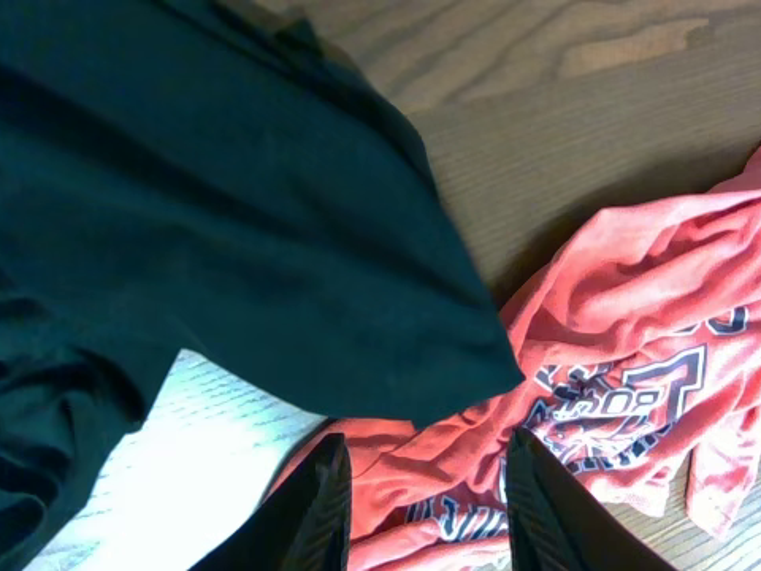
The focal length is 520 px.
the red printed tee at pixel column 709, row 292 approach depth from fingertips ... 23.9 centimeters
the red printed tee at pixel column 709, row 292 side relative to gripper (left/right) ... right
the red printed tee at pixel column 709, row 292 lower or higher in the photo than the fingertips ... higher
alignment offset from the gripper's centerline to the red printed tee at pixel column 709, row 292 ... 18.9 centimeters right, 7.7 centimeters down
